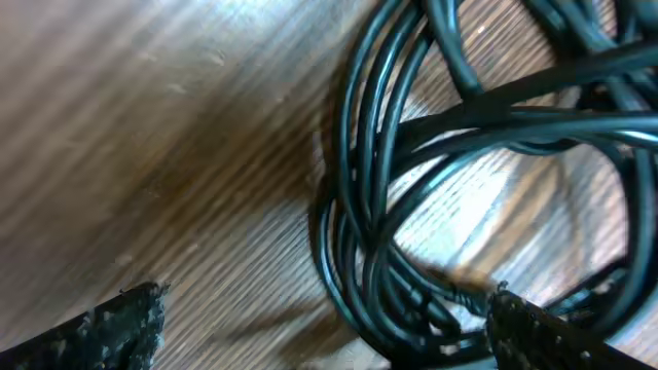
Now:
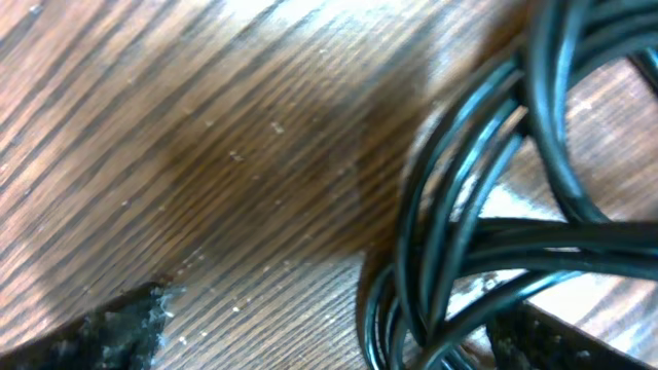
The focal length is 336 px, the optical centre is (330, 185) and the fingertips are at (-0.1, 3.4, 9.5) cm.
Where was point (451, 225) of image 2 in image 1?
[378, 135]
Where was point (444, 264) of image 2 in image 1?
[377, 169]
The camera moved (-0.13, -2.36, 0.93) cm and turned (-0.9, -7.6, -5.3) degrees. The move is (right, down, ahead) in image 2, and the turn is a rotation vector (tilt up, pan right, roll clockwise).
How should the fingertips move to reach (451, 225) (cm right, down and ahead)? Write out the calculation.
In image 1: (378, 135)
Lens distortion: small
Without the rotation = (378, 135) rotated by (0.9, 7.6, 5.3) degrees = (430, 135)
Parallax in y = 135 - 225 = -90 px
Pixels from centre = 135 - 185 = -50 px
Depth = (focal length * move down - pixels from centre * move ahead) / parallax = (336 * (-2.36) - (-50) * 0.93) / (-90) = (-792.96 - (-46.5)) / (-90) = -746.46 / (-90) = 8.3 cm
Right of the camera = (x - centre x) * depth / focal length = (451 - 330) * 8.3 / 336 = 3.0 cm
Down from the camera = (y - centre y) * depth / focal length = (225 - 185) * 8.3 / 336 = 1.0 cm
Offset = (right, down, depth) - fingertips = (3.0, 1.0, 8.3) - (-0.1, 3.4, 9.5) = (3.1, -2.4, -1.2) cm
Between the fingers? no
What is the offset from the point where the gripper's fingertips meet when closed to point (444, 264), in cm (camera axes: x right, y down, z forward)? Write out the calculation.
In image 1: (377, 169)
Lens distortion: small
Without the rotation = (377, 169) rotated by (0.9, 7.6, 5.3) degrees = (425, 170)
Parallax in y = 170 - 264 = -94 px
Pixels from centre = 170 - 185 = -15 px
Depth = (focal length * move down - pixels from centre * move ahead) / parallax = (336 * (-2.36) - (-15) * 0.93) / (-94) = (-792.96 - (-13.95)) / (-94) = -779.01 / (-94) = 8.3 cm
Right of the camera = (x - centre x) * depth / focal length = (444 - 330) * 8.3 / 336 = 2.8 cm
Down from the camera = (y - centre y) * depth / focal length = (264 - 185) * 8.3 / 336 = 2.0 cm
Offset = (right, down, depth) - fingertips = (2.8, 2.0, 8.3) - (-0.1, 3.4, 9.5) = (2.9, -1.4, -1.2) cm
Between the fingers? no
